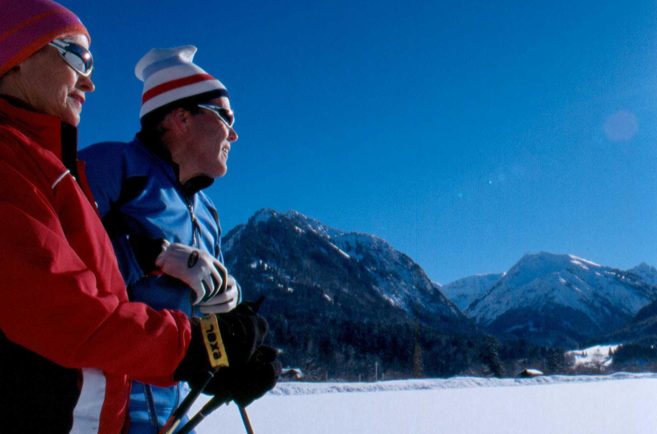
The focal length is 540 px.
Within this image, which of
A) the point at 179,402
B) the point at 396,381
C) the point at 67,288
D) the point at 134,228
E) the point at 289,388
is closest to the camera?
the point at 67,288

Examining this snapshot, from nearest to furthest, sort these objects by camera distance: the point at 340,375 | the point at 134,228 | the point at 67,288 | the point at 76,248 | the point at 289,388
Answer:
1. the point at 67,288
2. the point at 76,248
3. the point at 134,228
4. the point at 289,388
5. the point at 340,375

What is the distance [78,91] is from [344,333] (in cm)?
7002

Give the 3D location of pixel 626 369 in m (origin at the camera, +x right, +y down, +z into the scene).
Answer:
(23.20, 11.86, 38.90)

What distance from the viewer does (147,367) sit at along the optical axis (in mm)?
997

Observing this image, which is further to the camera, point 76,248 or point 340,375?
point 340,375

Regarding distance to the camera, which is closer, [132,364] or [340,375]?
[132,364]

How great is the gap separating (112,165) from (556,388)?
1054 cm

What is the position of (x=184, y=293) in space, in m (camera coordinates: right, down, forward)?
(-0.37, 0.21, 1.50)

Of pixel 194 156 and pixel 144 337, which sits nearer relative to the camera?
pixel 144 337

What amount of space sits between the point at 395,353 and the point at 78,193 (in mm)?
67836

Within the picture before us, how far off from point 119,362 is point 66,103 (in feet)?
2.12

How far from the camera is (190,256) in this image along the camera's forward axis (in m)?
1.44

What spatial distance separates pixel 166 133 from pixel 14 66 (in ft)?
2.07

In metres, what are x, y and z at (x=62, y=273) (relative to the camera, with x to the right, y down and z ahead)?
(-0.42, 0.09, 0.92)

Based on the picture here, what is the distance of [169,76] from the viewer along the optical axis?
1903 mm

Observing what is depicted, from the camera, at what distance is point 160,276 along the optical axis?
1478 mm

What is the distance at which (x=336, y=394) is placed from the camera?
30.3ft

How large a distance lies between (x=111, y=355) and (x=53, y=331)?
0.31 ft

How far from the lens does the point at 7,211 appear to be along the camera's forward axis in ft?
3.08

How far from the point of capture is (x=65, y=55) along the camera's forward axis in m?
1.30

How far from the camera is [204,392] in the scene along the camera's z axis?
1.24 m

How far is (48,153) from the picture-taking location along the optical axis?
44.2 inches
